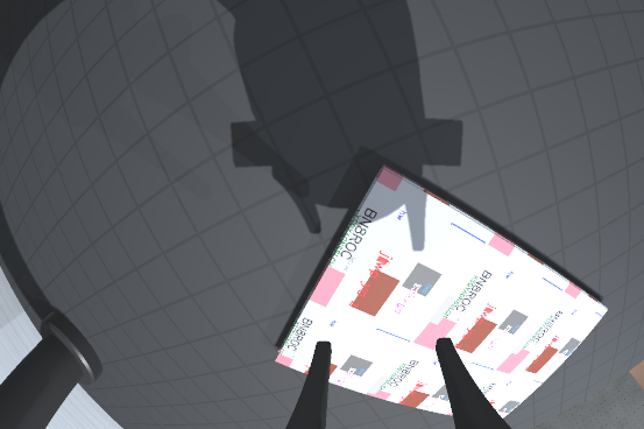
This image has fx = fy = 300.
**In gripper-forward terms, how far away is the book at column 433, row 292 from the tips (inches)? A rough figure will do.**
2in.

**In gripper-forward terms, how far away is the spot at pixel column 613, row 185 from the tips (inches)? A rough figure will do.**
2in.

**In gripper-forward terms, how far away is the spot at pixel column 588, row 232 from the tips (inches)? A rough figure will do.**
2in.

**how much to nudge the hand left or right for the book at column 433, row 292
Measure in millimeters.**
31mm right.

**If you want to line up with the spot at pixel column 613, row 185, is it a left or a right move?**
Right.

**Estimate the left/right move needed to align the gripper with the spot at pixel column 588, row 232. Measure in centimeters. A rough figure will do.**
14cm right.

